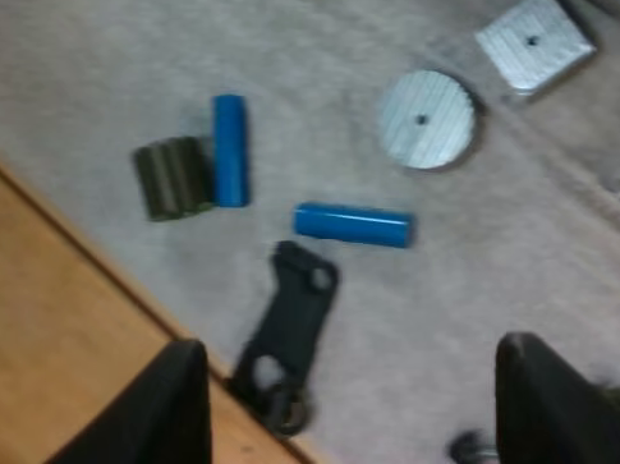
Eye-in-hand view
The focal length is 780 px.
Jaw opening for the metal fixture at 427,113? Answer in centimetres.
About 4.9 centimetres, judging by the image.
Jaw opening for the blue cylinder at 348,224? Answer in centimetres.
About 1.8 centimetres, judging by the image.
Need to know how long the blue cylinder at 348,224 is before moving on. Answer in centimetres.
Around 6.6 centimetres long.
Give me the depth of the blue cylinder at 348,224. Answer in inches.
The camera is 16.3 inches from the blue cylinder at 348,224.
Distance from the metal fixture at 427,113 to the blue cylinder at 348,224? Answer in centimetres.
My estimate is 7.4 centimetres.
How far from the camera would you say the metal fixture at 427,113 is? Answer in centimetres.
Somewhere near 38.5 centimetres.
